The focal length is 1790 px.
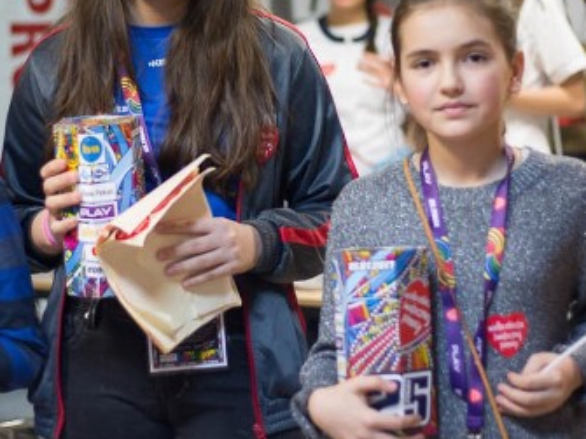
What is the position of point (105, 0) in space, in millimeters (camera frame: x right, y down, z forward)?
(-229, -268, 2181)

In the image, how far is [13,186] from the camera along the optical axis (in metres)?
2.29

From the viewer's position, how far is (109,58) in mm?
2159

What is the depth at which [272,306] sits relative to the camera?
2.18 meters

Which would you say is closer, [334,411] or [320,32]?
[334,411]

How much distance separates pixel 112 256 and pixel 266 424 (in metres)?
0.29

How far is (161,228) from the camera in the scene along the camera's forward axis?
2.01m

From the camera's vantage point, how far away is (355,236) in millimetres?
2067

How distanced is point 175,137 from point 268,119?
12 cm

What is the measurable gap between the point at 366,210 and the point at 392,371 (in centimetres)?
24

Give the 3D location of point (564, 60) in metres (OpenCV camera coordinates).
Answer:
(0.72, -0.43, 4.80)

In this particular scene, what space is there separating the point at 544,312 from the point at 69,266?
555 millimetres

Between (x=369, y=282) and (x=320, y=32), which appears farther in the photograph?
(x=320, y=32)

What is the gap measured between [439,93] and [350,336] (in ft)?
1.01

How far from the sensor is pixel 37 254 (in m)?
2.29

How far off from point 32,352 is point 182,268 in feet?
0.97

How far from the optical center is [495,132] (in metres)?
2.07

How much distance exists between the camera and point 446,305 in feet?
6.53

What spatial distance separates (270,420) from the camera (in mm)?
2127

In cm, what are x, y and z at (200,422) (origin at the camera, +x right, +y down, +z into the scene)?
(-11, 24, 212)
